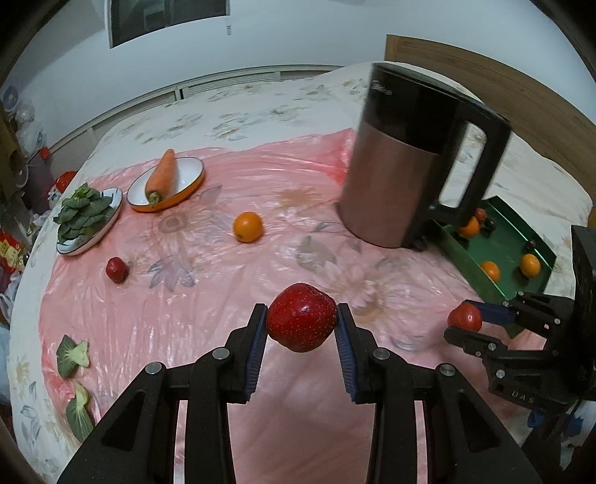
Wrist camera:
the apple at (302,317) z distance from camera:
100 mm
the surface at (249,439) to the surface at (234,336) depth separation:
55 mm
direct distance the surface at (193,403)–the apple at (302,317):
61 mm
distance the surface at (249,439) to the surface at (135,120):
1268 mm
